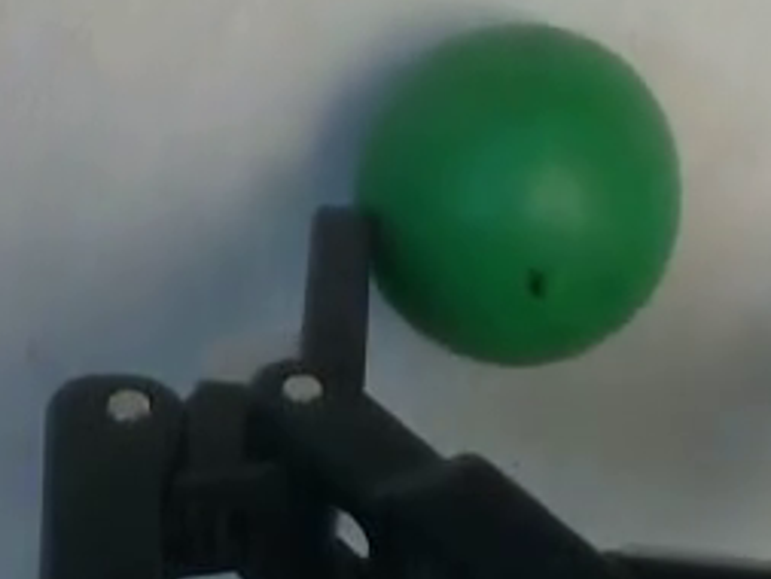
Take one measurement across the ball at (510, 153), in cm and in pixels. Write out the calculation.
True size: about 4.3 cm
Edges: (479, 27), (562, 358)
Apparent size = sqrt((562 - 479)^2 + (358 - 27)^2) = 341 px
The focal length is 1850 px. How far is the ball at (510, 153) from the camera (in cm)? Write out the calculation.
Distance = focal length * true size / apparent size = 1850 * 4.3 / 341 = 23.3 cm
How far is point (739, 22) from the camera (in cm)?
25.4
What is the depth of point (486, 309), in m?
0.233
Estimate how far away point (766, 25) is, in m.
0.254
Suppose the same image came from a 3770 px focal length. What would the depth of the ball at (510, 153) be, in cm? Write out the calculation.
Distance = focal length * true size / apparent size = 3770 * 4.3 / 341 = 47.5 cm
